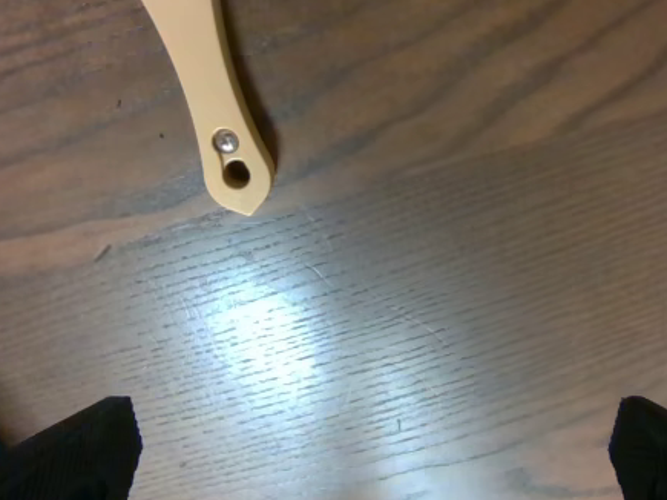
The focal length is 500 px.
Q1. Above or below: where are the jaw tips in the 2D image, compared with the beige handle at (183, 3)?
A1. below

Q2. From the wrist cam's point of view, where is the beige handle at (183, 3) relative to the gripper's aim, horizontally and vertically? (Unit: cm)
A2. 6 left and 8 up

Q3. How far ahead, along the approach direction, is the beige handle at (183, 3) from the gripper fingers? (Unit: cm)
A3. 11

